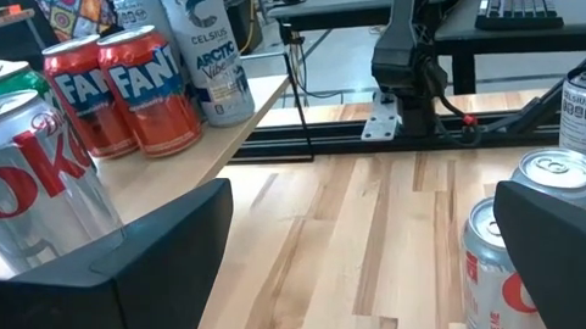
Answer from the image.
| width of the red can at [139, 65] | 6.0 cm |
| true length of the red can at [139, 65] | 12.3 cm |
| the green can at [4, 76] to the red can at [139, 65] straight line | 10.0 cm |
